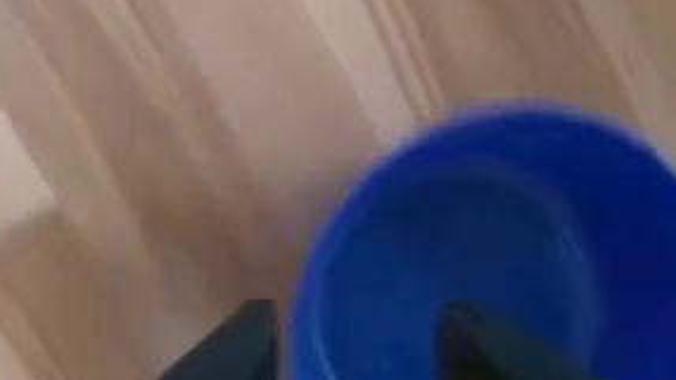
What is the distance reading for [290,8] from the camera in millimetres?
226

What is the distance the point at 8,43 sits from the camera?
0.205 meters

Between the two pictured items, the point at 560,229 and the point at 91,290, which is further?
the point at 560,229

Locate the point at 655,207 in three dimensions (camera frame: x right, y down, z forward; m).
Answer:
(0.086, 0.005, 0.213)

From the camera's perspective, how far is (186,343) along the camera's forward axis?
0.222 meters

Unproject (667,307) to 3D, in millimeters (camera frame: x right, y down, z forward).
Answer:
(91, 33, 218)

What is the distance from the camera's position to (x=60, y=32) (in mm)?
209

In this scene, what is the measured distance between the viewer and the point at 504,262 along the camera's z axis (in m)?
0.238

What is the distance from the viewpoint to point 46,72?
20.8 cm

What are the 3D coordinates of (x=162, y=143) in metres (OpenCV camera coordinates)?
(-0.051, -0.013, 0.218)

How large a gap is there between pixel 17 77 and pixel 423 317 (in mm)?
137

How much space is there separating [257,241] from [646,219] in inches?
4.30

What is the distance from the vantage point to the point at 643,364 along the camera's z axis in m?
0.223

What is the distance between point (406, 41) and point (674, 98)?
0.312ft

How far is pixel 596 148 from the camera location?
0.209m

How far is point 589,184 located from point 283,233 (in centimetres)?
8.9

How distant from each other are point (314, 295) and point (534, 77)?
9.9 centimetres

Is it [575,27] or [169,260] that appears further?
[575,27]

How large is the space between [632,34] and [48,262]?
196 millimetres

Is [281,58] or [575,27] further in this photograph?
[575,27]

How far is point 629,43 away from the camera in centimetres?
25.6
